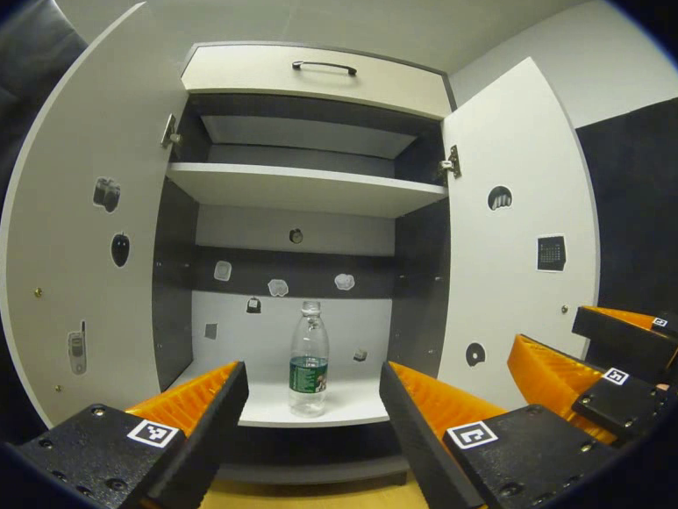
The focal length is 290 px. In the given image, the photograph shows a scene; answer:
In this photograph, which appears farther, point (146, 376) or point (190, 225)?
point (190, 225)

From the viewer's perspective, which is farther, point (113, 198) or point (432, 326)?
point (432, 326)

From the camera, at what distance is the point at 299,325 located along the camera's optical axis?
0.406 metres

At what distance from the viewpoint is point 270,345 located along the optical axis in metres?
0.594

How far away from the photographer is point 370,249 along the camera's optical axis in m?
0.661

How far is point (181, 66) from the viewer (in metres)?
0.327

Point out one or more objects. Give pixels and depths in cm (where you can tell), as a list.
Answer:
- dark handle (324, 66): 38.7 cm
- shelf board (304, 188): 46.3 cm
- clear plastic bottle (309, 358)

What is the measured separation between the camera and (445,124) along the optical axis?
42.9 cm

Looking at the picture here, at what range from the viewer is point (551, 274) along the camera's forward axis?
0.747ft

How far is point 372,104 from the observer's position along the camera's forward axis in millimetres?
408

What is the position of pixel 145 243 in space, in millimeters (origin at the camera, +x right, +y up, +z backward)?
(-243, 13, -292)

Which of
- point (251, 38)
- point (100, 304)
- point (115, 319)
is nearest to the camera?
point (100, 304)

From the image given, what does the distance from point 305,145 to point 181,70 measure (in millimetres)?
350

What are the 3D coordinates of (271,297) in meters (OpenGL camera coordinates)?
(-0.150, -0.110, -0.609)

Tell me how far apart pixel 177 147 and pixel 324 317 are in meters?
0.492

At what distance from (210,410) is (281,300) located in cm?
53.1

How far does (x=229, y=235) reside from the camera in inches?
23.86

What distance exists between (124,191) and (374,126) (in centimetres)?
45.1
